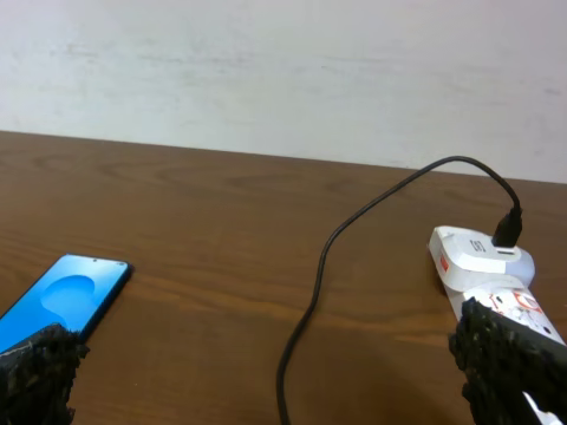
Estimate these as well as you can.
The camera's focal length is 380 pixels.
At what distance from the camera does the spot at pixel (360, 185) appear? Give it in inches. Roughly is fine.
22 in
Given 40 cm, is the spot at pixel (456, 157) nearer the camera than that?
no
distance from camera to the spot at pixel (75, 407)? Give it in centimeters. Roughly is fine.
24 cm
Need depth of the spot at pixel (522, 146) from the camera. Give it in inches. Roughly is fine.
22 in
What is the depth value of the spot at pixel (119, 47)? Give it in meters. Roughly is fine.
0.56 m
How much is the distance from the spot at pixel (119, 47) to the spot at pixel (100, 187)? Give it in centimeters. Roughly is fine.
22 cm
